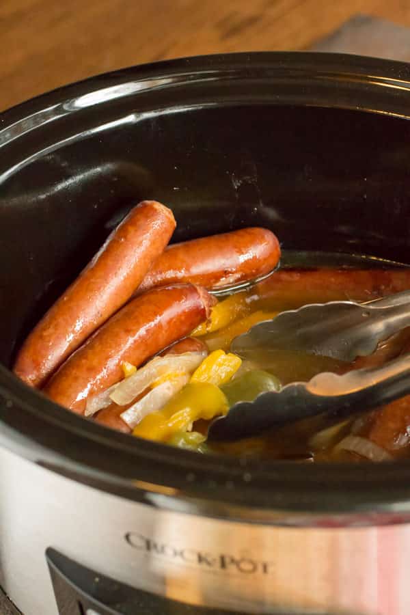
Q: What's the spatial distance between the sliced onion at x=154, y=374 and the yellow bell pepper slice at x=183, y=411?
A: The distance from the sliced onion at x=154, y=374 to the yellow bell pepper slice at x=183, y=411 is 4.0 centimetres.
Q: Give an estimate of the overall length of the sausage at x=97, y=291.
A: The physical length of the sausage at x=97, y=291 comes to roughly 12.5 centimetres.
Q: Exceeds 6 centimetres in width: the sausage at x=97, y=291?
A: No.
Q: open gripper how much for the yellow bell pepper slice at x=183, y=411?
A: The span of the yellow bell pepper slice at x=183, y=411 from edge to edge is 1.9 centimetres.
Q: Depth reading at the yellow bell pepper slice at x=183, y=411?
A: The camera's distance to the yellow bell pepper slice at x=183, y=411 comes out to 69.6 centimetres.
